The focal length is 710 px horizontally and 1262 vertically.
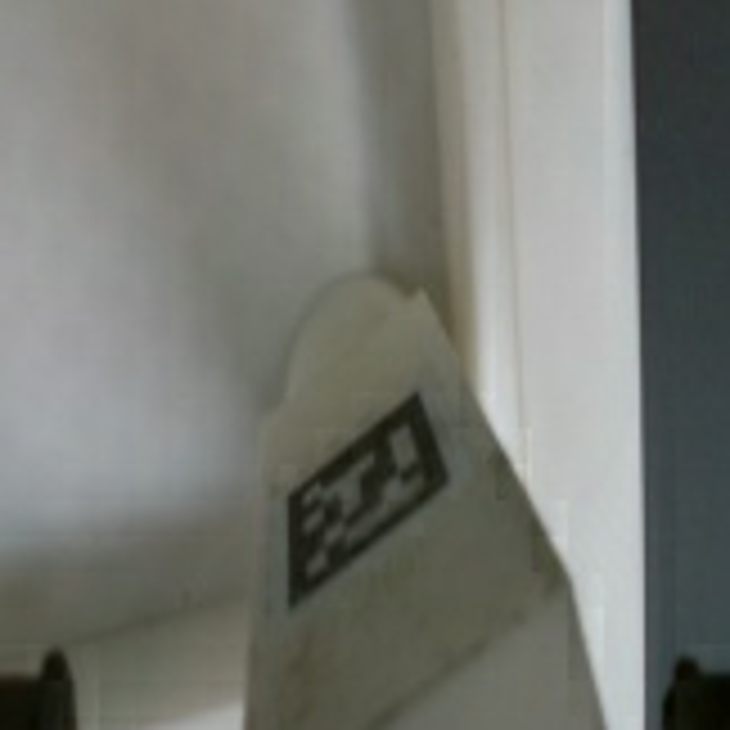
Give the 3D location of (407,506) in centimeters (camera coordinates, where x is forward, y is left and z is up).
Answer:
(8.0, -0.5, -0.9)

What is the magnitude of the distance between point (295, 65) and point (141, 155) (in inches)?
1.24

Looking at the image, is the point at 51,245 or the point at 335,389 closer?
the point at 335,389

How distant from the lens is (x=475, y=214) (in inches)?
4.69

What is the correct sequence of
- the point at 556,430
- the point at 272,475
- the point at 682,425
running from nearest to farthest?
the point at 272,475 < the point at 556,430 < the point at 682,425

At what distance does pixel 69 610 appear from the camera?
14.6 centimetres

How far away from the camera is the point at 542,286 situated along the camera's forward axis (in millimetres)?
121

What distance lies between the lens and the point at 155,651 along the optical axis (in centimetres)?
14.1

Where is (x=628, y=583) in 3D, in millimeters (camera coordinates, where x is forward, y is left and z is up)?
(131, -47, -22)

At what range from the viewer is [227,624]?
0.144 metres

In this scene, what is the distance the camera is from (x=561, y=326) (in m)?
0.123

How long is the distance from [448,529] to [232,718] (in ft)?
0.223

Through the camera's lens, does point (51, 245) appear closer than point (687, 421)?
Yes

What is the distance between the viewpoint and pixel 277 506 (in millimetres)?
97

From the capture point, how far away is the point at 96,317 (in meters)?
0.139

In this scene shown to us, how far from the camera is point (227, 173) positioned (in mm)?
139

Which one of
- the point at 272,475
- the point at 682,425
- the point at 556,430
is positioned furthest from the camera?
the point at 682,425

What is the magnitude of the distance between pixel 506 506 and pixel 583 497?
0.204 feet

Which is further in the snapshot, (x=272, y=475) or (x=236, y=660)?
(x=236, y=660)

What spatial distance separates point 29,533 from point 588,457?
10.9 centimetres

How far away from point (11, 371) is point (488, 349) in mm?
93

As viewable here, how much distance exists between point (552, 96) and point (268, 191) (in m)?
0.055

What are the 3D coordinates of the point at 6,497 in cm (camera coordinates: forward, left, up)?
(14.2, 7.3, -1.5)
